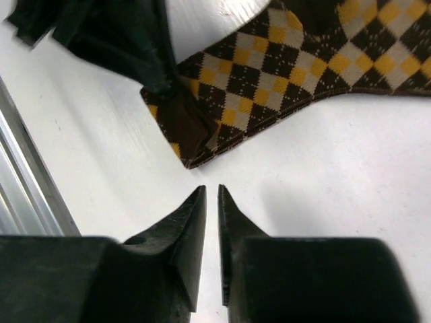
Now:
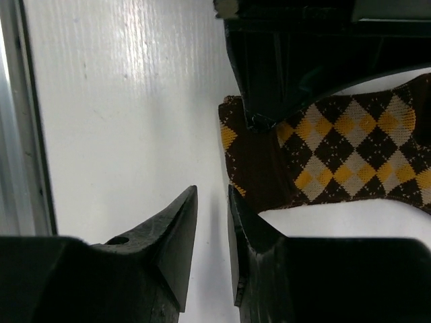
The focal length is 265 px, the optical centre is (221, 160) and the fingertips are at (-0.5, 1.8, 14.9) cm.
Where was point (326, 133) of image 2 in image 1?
[230, 70]
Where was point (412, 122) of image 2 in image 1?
[296, 21]
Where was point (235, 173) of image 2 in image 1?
[167, 134]
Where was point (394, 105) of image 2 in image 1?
[273, 17]
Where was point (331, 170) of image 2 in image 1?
[248, 97]
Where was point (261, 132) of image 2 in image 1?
[173, 96]
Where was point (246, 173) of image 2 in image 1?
[174, 131]
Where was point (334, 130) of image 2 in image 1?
[235, 65]
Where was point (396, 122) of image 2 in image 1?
[283, 29]
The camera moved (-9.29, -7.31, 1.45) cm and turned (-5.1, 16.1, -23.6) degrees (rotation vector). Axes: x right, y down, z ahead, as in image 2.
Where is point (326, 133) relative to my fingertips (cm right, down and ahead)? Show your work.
In image 1: (230, 70)
Lens distortion: small
With the camera's turn undone = (230, 70) rotated by (5.1, -16.1, 23.6) degrees = (198, 38)
Shift in x = 198 - 326 = -128 px
Pixels from centre = 198 - 221 = -23 px
Depth = (focal length × move right - pixels from centre × move ahead) / shift = (265 × (-9.29) - (-23) × 1.45) / (-128) = (-2461.85 - (-33.35)) / (-128) = -2428.5 / (-128) = 19.0 cm
Right of the camera = (x - centre x) × depth / focal length = (326 - 221) × 19.0 / 265 = 7.5 cm
Down from the camera = (y - centre y) × depth / focal length = (133 - 160) × 19.0 / 265 = -1.9 cm
Offset = (right, down, depth) - fingertips = (7.5, -1.9, 19.0) - (-0.5, 1.8, 14.9) = (8.0, -3.7, 4.1) cm
Is that point where the fingertips would close? no
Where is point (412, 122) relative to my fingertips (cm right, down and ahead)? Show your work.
In image 1: (296, 21)
Lens distortion: small
With the camera's turn undone = (296, 21) rotated by (5.1, -16.1, 23.6) degrees = (276, 27)
Shift in x = 276 - 412 = -136 px
Pixels from centre = 276 - 221 = 55 px
Depth = (focal length × move right - pixels from centre × move ahead) / shift = (265 × (-9.29) - 55 × 1.45) / (-136) = (-2461.85 - 79.75) / (-136) = -2541.6 / (-136) = 18.7 cm
Right of the camera ≈ 13.7 cm
Down from the camera ≈ -2.7 cm
Offset = (right, down, depth) - fingertips = (13.7, -2.7, 18.7) - (-0.5, 1.8, 14.9) = (14.2, -4.5, 3.8) cm
Is that point where the fingertips would close? no
